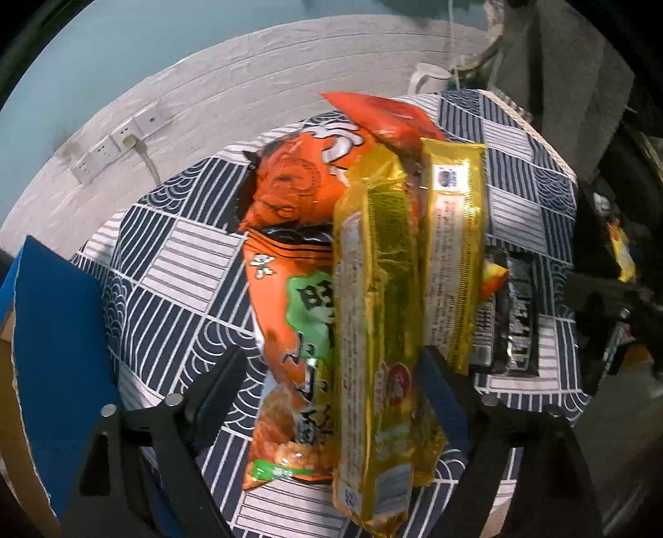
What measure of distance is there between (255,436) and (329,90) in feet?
2.887

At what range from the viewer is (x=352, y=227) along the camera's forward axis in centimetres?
11.8

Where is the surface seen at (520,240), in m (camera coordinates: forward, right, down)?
(0.208, 0.198, -0.040)

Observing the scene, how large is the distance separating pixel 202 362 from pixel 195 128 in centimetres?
70.1

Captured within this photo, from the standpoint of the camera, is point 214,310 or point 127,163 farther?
point 127,163

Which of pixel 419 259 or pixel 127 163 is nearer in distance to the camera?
pixel 419 259

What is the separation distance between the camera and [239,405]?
0.497 ft

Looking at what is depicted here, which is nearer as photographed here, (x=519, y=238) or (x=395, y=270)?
(x=395, y=270)

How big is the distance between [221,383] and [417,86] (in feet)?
2.837

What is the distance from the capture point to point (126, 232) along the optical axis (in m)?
0.194

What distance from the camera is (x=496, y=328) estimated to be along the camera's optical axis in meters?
0.151

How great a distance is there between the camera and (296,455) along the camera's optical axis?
0.104 m

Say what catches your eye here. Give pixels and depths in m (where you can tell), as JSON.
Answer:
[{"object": "long gold biscuit pack", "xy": [377, 331], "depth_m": 0.102}, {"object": "big orange snack bag", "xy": [289, 215], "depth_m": 0.145}, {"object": "red packet", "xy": [389, 116], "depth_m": 0.152}, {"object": "blue box", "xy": [54, 331]}]

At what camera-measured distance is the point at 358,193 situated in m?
0.121

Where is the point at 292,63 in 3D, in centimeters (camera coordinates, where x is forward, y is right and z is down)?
(52.1, -10.5, -60.8)

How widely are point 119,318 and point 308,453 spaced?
7.69 inches

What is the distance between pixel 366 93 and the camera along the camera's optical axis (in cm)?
71.6

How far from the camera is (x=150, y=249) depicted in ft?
0.629
